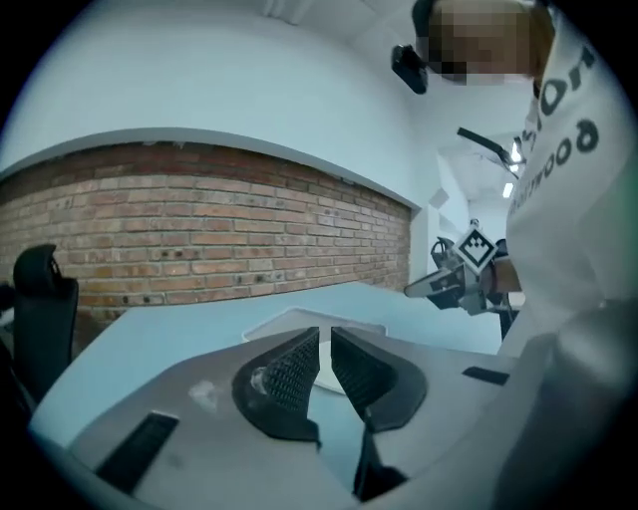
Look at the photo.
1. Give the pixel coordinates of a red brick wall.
(200,230)
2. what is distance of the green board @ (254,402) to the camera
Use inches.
not in the image
